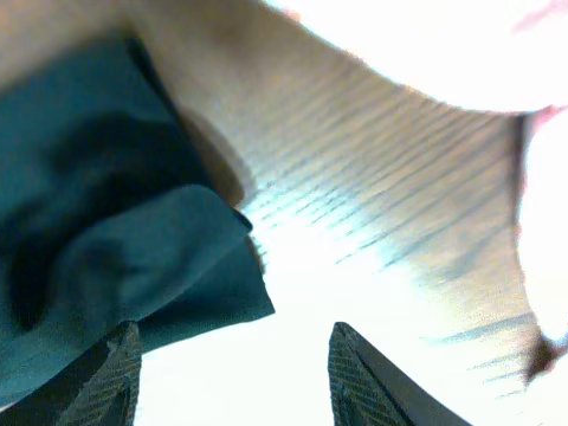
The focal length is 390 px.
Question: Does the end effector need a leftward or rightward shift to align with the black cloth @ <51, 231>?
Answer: Left.

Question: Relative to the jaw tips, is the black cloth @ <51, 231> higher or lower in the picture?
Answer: Higher.

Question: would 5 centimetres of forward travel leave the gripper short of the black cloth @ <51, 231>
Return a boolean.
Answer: True

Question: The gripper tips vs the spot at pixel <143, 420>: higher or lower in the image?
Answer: Higher.

